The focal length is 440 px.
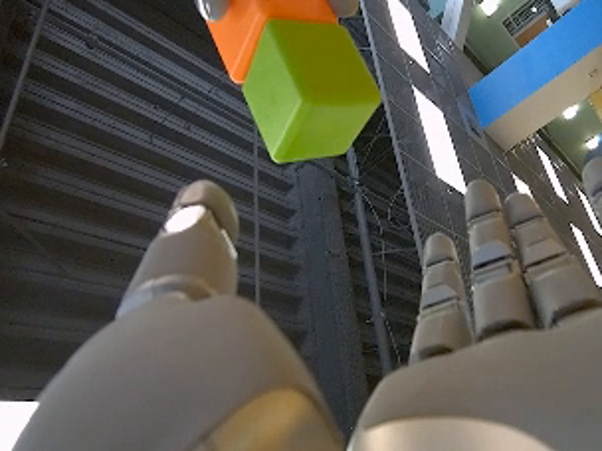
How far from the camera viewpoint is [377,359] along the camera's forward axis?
3.168m

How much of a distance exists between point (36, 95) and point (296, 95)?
3221mm

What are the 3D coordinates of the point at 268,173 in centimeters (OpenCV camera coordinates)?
(-23.2, -39.9, 373.1)

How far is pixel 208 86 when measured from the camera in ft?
12.349

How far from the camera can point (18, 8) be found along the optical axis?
2.985m

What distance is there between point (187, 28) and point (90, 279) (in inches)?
85.69

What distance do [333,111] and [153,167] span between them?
3191 mm

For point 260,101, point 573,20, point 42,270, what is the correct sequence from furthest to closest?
point 573,20 > point 42,270 > point 260,101

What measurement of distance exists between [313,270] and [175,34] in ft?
6.926

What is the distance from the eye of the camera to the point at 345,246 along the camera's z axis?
3516mm

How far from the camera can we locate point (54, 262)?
263.8 cm

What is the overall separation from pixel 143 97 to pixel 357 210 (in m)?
1.753

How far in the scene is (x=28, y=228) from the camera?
2.652 m

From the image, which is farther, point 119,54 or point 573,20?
point 573,20

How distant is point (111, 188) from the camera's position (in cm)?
301.9

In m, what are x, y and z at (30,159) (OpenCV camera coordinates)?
(-1.469, -0.346, 2.800)

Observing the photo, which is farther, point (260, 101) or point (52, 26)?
point (52, 26)

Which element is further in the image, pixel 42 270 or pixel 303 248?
pixel 303 248

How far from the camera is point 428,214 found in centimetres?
327.7

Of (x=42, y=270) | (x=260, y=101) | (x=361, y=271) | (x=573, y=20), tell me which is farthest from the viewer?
(x=573, y=20)

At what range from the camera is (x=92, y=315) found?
261.6 cm

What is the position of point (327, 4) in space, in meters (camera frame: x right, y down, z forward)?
(0.015, -0.101, 0.217)

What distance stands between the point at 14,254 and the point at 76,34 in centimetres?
149.4
